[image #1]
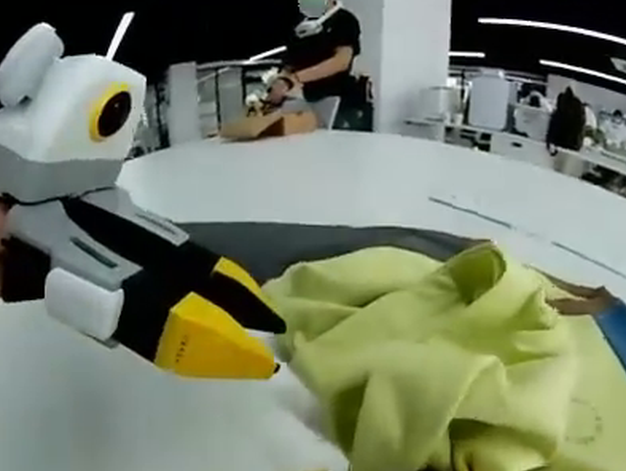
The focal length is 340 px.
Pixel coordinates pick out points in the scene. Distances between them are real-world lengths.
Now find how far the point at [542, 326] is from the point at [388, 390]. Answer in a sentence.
Measured in 3D, the distance from the point at [388, 390] to the point at [542, 326] is 83 mm.
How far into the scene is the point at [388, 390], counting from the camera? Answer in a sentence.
Measured from the camera, the point at [388, 390] is 84 mm away.
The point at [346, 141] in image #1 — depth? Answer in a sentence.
The estimated depth of the point at [346, 141] in image #1 from the camera is 1010 mm.
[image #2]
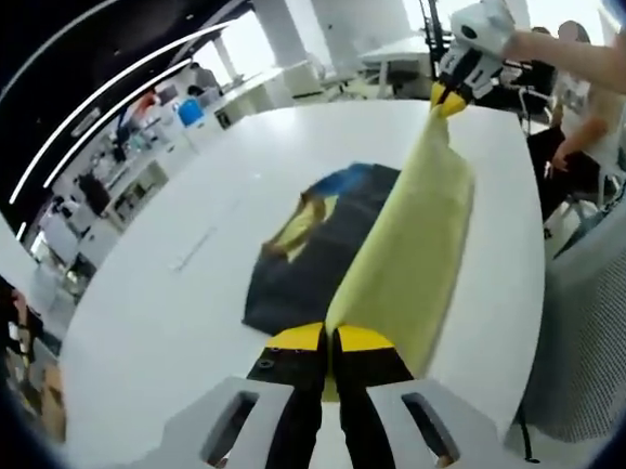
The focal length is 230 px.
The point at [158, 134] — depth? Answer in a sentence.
The distance from the camera to the point at [158, 134] comes out to 1824 mm.
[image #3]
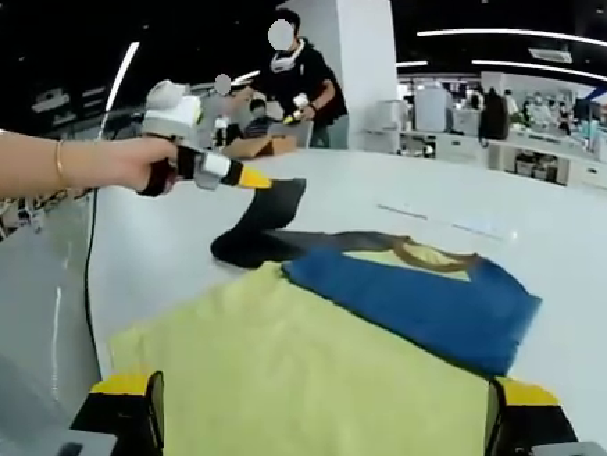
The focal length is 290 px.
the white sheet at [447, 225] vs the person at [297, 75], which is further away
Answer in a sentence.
Out of the white sheet at [447, 225] and the person at [297, 75], the one further from the camera is the person.
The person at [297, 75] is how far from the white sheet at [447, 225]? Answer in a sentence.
The 3D distance between the white sheet at [447, 225] and the person at [297, 75] comes to 1344 mm.
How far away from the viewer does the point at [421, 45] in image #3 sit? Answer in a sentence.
The photo places the point at [421, 45] in image #3 at a depth of 4672 mm.
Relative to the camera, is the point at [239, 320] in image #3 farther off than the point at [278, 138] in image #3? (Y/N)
N.
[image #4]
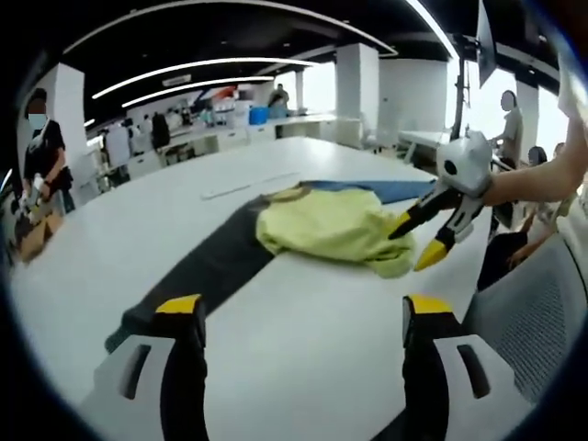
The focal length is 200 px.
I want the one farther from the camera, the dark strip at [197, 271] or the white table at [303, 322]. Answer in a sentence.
Comparing the dark strip at [197, 271] with the white table at [303, 322], the object at greater depth is the dark strip.
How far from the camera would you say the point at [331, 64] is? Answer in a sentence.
The point at [331, 64] appears at a camera distance of 3875 mm.
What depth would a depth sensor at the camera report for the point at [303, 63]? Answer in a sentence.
The point at [303, 63] sits 4249 mm from the camera.
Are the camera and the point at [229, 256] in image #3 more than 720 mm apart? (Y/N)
N.
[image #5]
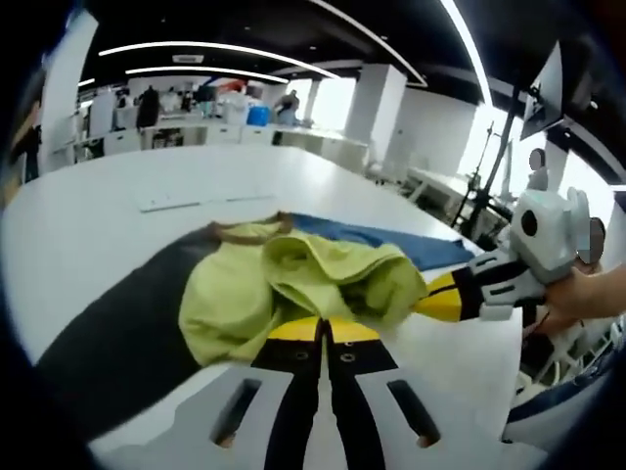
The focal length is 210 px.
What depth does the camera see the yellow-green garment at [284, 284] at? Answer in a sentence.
The z-distance from the camera to the yellow-green garment at [284, 284] is 184 mm.
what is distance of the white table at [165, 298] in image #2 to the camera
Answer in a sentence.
The white table at [165, 298] in image #2 lies at roughly 384 mm from the camera.
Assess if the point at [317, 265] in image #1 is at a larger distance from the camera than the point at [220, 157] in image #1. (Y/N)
N.
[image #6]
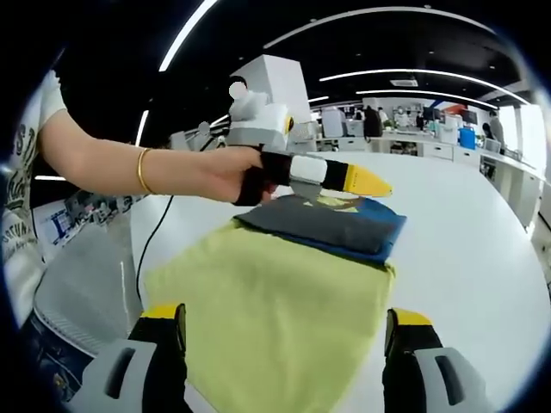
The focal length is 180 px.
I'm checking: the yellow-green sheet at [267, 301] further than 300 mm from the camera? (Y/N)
N.
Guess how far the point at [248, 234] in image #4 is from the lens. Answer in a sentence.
The camera is separated from the point at [248, 234] in image #4 by 344 mm.
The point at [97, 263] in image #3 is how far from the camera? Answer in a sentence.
The z-distance from the camera to the point at [97, 263] in image #3 is 491 mm.
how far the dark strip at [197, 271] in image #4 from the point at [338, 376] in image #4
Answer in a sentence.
In the real scene, the dark strip at [197, 271] in image #4 and the point at [338, 376] in image #4 are separated by 244 mm, point to point.
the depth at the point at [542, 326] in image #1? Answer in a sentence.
Measured from the camera, the point at [542, 326] in image #1 is 115 mm away.
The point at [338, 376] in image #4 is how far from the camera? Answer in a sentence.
Measured from the camera, the point at [338, 376] in image #4 is 148 mm away.
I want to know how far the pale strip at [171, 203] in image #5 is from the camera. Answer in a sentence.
The depth at the pale strip at [171, 203] in image #5 is 312 mm.
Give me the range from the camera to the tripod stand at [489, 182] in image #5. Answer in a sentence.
The depth of the tripod stand at [489, 182] in image #5 is 623 mm.
